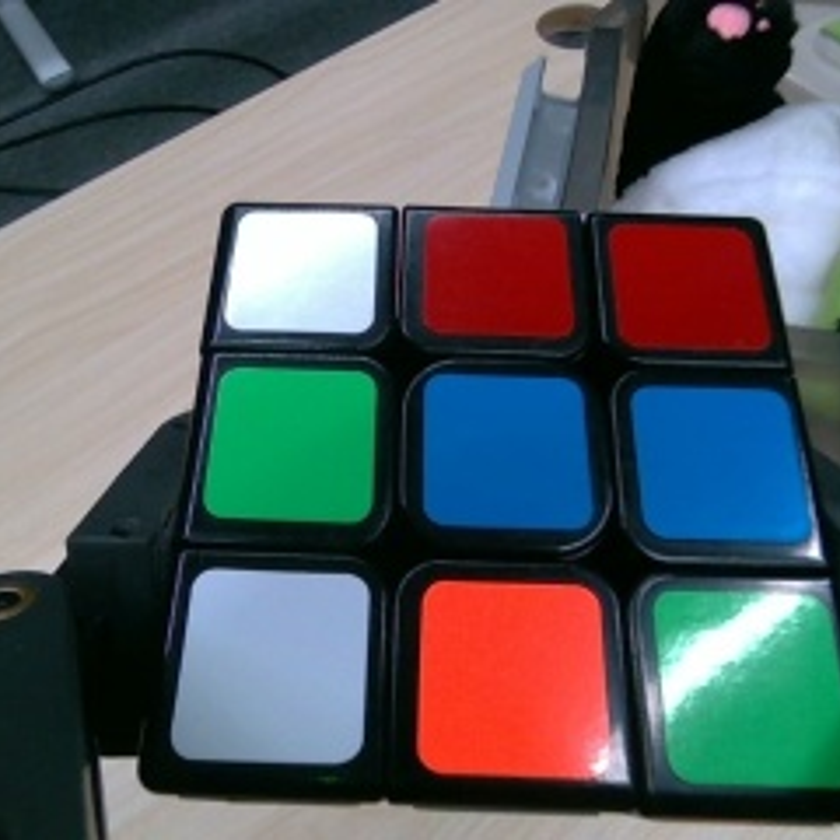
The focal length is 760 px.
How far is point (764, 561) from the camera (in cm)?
7.1
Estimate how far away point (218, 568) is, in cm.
7.1
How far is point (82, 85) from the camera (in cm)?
158.0
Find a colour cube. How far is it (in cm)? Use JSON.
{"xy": [505, 610], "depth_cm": 6.9}
